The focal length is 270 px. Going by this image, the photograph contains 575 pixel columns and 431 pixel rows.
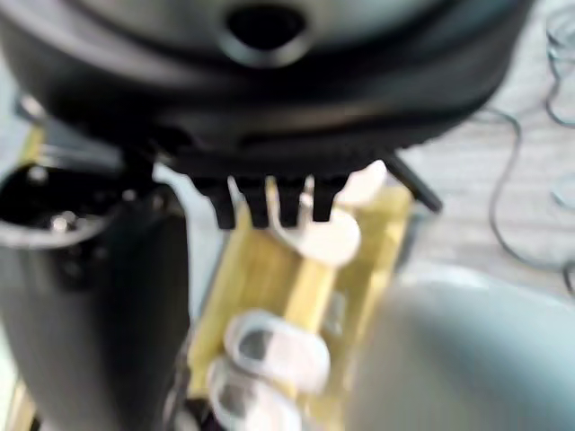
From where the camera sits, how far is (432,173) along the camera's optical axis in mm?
652

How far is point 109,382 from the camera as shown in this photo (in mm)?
72

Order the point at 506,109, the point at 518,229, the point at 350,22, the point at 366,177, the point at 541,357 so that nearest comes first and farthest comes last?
the point at 350,22, the point at 541,357, the point at 366,177, the point at 518,229, the point at 506,109

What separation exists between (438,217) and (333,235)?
31.9 centimetres

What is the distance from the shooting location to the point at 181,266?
81 mm

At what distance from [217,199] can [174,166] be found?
4.7 centimetres

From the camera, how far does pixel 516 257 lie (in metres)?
0.492

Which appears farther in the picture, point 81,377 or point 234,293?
point 234,293

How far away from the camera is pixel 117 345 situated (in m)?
0.069

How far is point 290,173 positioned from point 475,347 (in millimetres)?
170

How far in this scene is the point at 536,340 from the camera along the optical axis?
5.89 inches

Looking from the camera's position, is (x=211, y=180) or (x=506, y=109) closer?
(x=211, y=180)

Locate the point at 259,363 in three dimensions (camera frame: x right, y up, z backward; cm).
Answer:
(-5.4, -25.5, -49.3)

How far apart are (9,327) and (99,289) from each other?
0.079ft

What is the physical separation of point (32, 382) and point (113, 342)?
2.6cm

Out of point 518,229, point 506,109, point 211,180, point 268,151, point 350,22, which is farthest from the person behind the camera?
point 506,109

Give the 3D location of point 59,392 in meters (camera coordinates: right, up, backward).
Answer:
(-0.062, -0.045, -0.071)

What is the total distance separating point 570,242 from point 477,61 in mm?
591

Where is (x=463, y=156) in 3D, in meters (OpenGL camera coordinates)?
(0.398, 0.156, -0.612)

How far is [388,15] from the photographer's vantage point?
0.137 feet

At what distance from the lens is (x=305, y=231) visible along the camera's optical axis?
492 millimetres

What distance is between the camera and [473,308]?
0.172m
